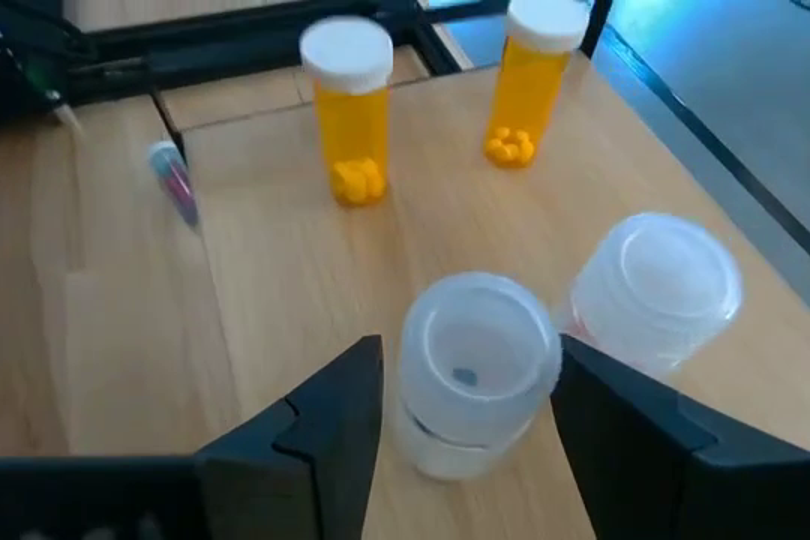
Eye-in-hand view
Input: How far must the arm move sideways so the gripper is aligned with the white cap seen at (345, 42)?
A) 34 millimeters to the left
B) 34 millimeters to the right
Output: A) 34 millimeters to the left
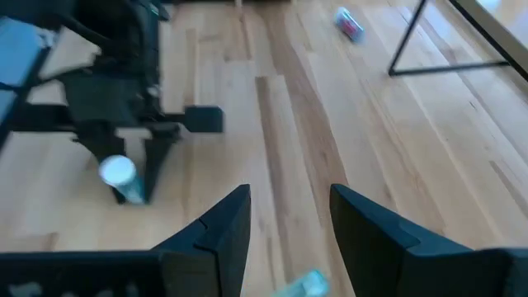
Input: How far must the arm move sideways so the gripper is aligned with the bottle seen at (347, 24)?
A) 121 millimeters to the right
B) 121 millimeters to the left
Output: A) 121 millimeters to the right
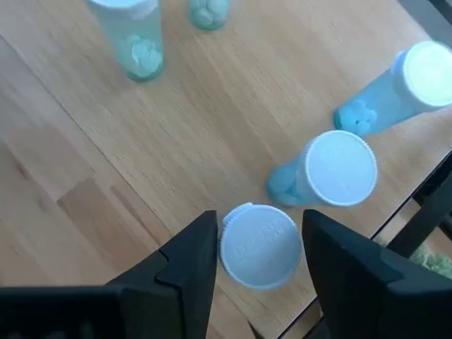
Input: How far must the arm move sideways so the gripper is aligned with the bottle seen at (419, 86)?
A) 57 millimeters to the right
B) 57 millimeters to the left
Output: A) 57 millimeters to the right
